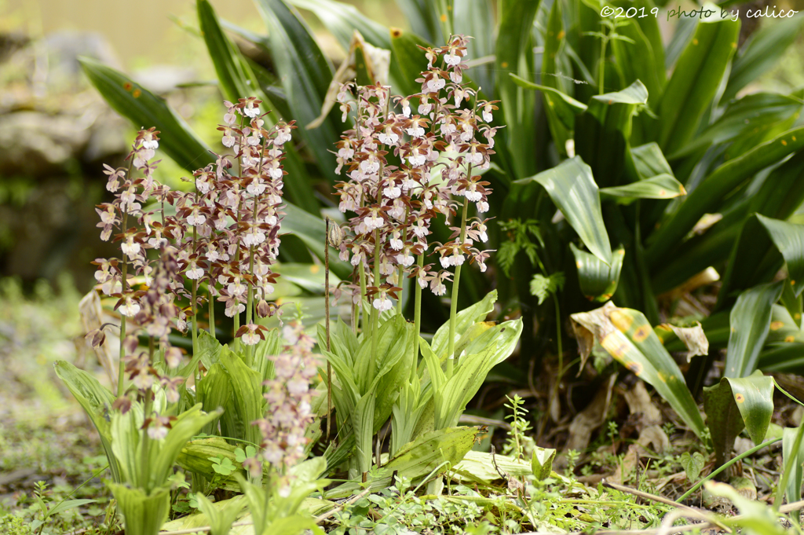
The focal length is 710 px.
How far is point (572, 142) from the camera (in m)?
1.028
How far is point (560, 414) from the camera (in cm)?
99.6
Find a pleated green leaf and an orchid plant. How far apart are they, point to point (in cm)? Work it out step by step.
Pleated green leaf: at (419, 459), depth ≈ 68.6 cm
Orchid plant: at (401, 247), depth ≈ 65.3 cm
Difference in the image plane ≈ 20.4 cm
Depth difference = 68.6 - 65.3 = 3.3 cm
Distance = √(difference in the image plane² + depth difference²) = √(20.4² + 3.3²) = 20.7 cm
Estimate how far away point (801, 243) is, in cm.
82.4
